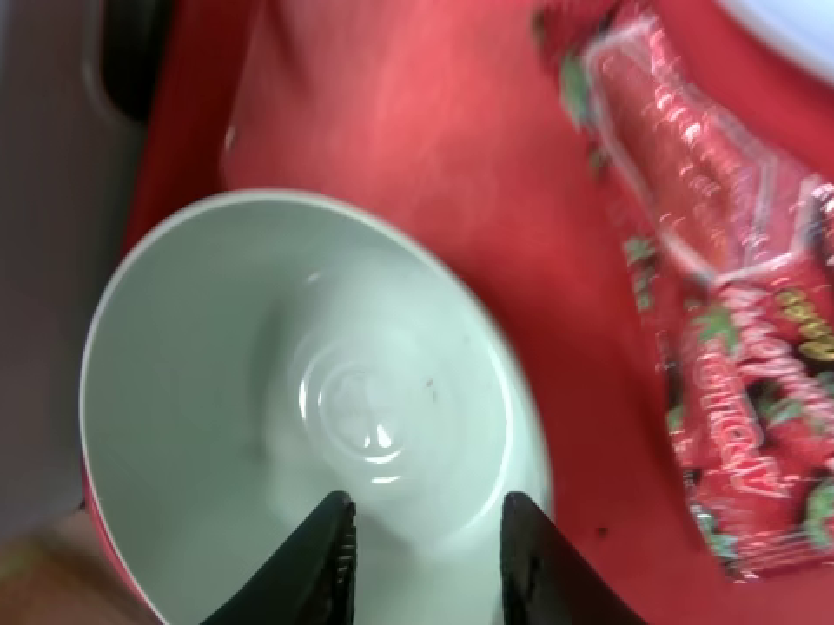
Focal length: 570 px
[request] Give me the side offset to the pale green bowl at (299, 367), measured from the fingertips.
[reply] left: 38 millimetres
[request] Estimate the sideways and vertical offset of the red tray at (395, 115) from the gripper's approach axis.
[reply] left: 9 millimetres, then up: 56 millimetres
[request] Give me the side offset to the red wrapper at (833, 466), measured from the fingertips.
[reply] right: 86 millimetres
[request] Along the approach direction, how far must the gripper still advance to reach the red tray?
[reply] 83 millimetres
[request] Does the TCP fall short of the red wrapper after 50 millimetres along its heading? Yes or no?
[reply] no
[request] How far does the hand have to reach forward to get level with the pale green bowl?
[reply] 71 millimetres
